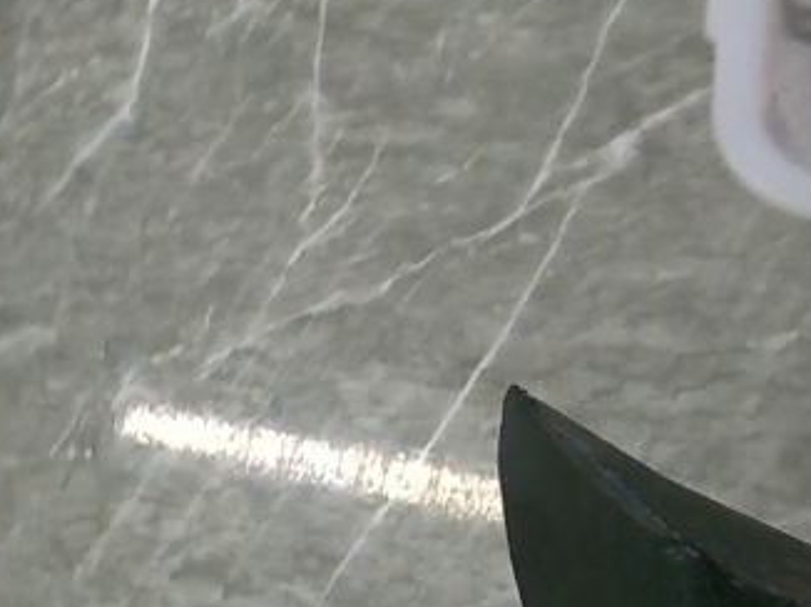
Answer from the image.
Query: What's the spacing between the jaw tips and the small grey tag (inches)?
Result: 11.6 inches
